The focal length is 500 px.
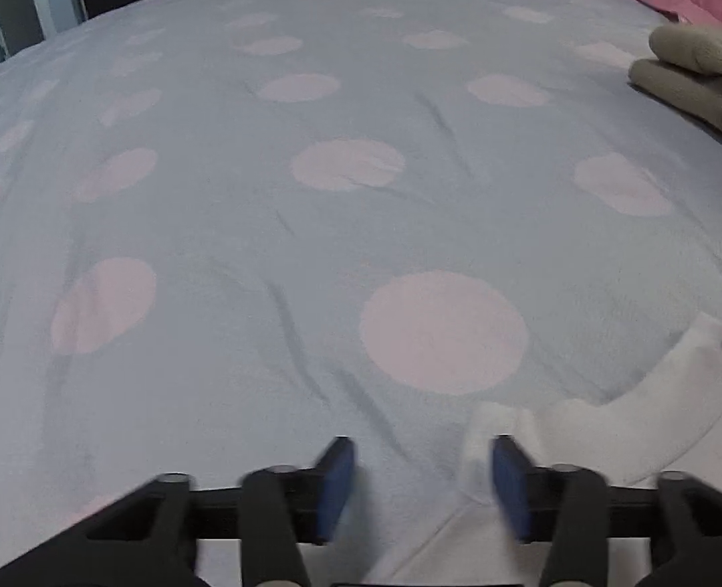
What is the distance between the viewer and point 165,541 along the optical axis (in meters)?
0.07

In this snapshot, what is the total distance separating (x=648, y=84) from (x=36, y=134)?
25.30 inches

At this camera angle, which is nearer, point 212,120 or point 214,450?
point 214,450

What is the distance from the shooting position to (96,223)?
30.9cm

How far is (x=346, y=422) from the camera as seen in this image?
0.19m

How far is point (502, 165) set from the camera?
30.6 centimetres

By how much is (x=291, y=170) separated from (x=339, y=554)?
0.788 feet

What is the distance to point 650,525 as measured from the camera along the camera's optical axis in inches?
3.05

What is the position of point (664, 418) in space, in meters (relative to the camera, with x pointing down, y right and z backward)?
(0.049, 0.119, -0.165)

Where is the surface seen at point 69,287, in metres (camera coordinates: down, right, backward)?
(-0.007, -0.180, -0.267)

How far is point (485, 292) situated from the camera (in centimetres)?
23.1

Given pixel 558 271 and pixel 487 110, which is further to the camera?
pixel 487 110

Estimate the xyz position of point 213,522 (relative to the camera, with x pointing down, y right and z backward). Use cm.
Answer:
(4.5, -3.1, -8.9)

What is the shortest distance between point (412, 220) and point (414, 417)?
0.12 meters

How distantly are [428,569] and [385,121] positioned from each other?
0.31 m

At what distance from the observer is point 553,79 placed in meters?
0.40

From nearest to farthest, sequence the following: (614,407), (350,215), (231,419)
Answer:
(614,407) < (231,419) < (350,215)

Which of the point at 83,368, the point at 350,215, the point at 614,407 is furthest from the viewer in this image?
the point at 350,215

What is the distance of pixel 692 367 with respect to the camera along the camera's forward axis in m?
0.18

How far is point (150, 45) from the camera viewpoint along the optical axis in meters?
0.61

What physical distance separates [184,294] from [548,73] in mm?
376

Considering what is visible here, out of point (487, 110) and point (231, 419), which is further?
point (487, 110)

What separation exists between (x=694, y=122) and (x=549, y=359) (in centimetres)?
31.3
